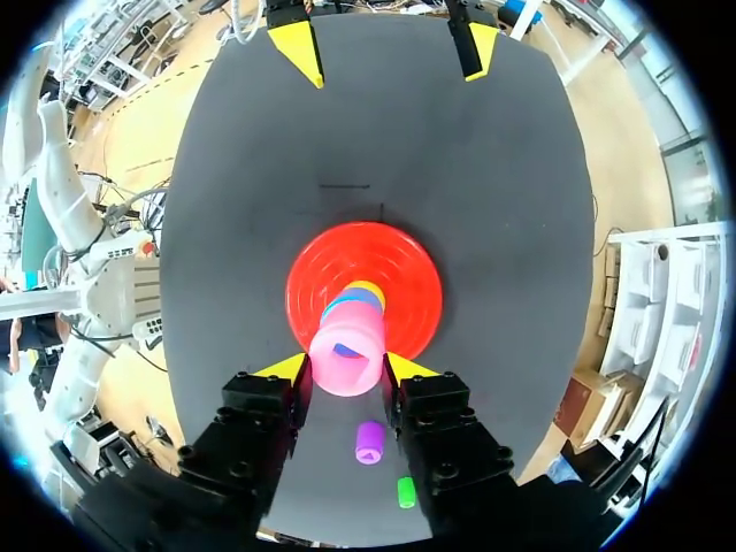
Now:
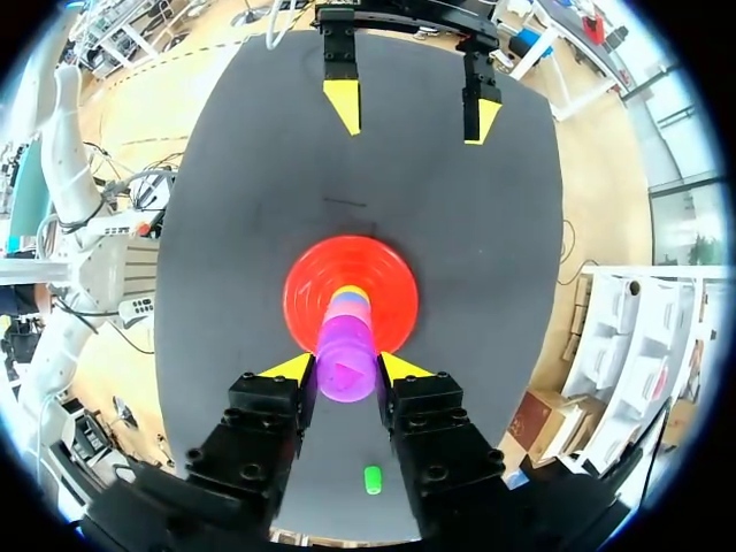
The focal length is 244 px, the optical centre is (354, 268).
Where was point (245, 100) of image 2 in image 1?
[227, 102]
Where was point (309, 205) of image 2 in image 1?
[305, 196]
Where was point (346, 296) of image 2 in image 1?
[353, 291]
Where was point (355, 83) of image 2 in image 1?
[306, 25]
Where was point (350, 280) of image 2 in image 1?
[358, 273]
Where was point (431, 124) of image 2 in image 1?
[427, 91]
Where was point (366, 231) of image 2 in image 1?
[372, 216]
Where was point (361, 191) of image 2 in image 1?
[360, 172]
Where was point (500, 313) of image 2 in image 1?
[536, 293]
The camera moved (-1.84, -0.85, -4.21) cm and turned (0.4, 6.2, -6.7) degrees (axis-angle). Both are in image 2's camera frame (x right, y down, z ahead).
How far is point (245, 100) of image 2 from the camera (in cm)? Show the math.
Same point in image 1: (227, 102)
Lens distortion: too large to triangulate
Estimated depth: about 30.5 cm
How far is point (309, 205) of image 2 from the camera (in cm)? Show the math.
Same point in image 1: (305, 196)
Lens distortion: small
Without the rotation = (305, 196) rotated by (-0.4, -6.2, 6.7) degrees = (286, 189)
Shift in x = 286 - 309 = -23 px
Pixels from centre = 286 - 354 = -68 px
Depth = (focal length * move right - pixels from centre * move ahead) / shift = (244 * (-1.84) - (-68) * (-4.21)) / (-23) = (-448.96 - 286.28) / (-23) = -735.24 / (-23) = 32.0 cm
